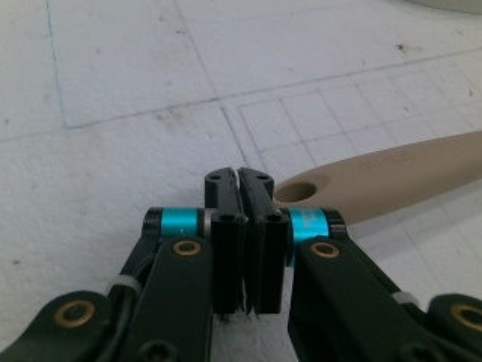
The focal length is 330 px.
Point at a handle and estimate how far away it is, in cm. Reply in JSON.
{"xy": [368, 184], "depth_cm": 9.6}
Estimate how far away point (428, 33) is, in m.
0.18
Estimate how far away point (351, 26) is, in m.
0.18
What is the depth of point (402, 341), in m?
0.05
